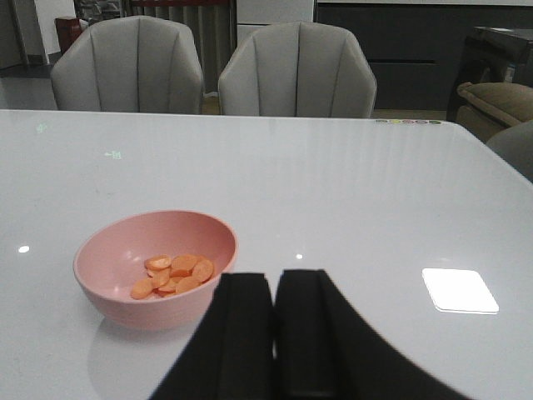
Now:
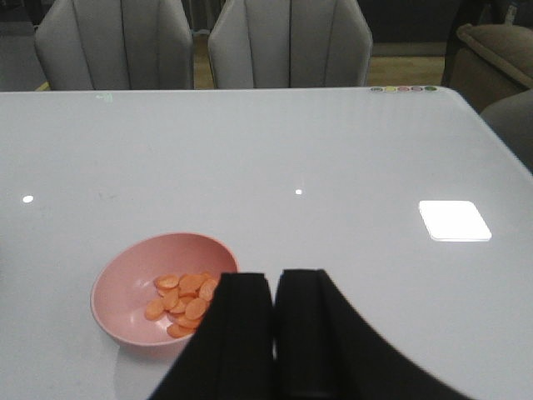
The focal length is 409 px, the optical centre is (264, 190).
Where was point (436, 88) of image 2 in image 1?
[441, 122]
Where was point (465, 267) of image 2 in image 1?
[481, 268]
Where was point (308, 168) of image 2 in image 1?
[313, 178]
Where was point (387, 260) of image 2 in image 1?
[396, 257]
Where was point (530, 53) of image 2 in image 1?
[530, 106]
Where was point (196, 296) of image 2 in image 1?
[189, 275]
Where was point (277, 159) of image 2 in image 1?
[281, 170]
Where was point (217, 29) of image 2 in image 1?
[227, 71]
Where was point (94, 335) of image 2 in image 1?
[73, 311]
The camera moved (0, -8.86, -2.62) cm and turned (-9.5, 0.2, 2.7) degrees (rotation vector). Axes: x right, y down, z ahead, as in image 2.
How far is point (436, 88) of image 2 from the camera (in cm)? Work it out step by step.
Same point in image 1: (441, 122)
Lens distortion: small
With the camera's turn undone = (441, 122) rotated by (9.5, -0.2, -2.7) degrees = (442, 41)
Shift in y = 41 - 88 = -47 px
Pixels from centre = 41 - 190 = -149 px
Depth = (focal length · move down - pixels from centre · move ahead) / shift = (409 · (-8.86) - (-149) · (-2.62)) / (-47) = (-3623.74 - 390.38) / (-47) = -4014.12 / (-47) = 85.4 cm
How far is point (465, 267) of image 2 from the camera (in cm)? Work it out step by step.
Same point in image 1: (481, 268)
Lens distortion: small
With the camera's turn undone = (481, 268) rotated by (9.5, -0.2, -2.7) degrees = (478, 189)
Shift in y = 189 - 267 = -78 px
Pixels from centre = 189 - 190 = -1 px
Depth = (focal length · move down - pixels from centre · move ahead) / shift = (409 · (-8.86) - (-1) · (-2.62)) / (-78) = (-3623.74 - 2.62) / (-78) = -3626.36 / (-78) = 46.5 cm
